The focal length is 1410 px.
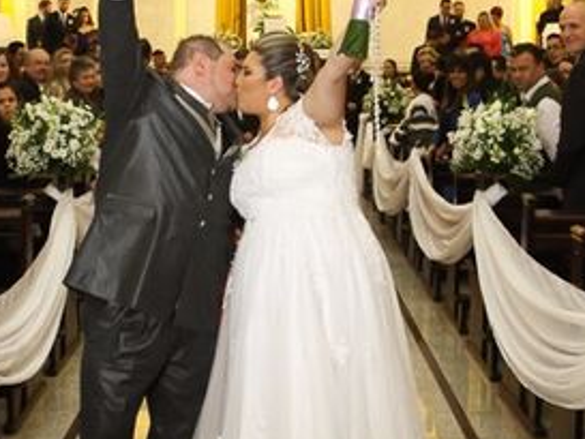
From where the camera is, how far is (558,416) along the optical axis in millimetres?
5949

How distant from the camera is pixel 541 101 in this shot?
8.63 metres

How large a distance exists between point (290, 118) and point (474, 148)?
3.68 metres

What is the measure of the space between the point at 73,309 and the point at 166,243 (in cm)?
439

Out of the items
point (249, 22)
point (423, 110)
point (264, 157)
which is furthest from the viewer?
point (249, 22)

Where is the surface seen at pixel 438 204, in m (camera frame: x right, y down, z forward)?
(0.95, -0.10, 9.25)

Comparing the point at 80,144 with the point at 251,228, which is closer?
the point at 251,228

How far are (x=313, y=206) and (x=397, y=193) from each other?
8100 mm

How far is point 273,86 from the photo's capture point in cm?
448

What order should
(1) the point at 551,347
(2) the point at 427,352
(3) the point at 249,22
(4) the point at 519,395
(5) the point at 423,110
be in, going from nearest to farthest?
1. (1) the point at 551,347
2. (4) the point at 519,395
3. (2) the point at 427,352
4. (5) the point at 423,110
5. (3) the point at 249,22

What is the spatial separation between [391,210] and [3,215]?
6.23 meters

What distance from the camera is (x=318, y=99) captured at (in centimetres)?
432

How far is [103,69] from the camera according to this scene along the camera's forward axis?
451 cm

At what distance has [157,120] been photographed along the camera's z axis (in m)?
4.51

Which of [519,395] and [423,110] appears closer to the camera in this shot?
[519,395]

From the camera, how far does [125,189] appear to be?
449cm

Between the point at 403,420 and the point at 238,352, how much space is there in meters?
0.55

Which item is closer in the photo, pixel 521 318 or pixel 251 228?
pixel 251 228

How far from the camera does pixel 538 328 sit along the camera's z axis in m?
5.63

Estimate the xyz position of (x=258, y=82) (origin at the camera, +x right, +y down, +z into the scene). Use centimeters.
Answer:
(-11, -44, 448)

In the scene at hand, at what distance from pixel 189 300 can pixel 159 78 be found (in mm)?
745

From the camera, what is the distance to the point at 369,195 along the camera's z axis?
1697 centimetres

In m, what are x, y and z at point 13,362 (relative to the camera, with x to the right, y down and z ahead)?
(-1.10, 0.57, 5.56)
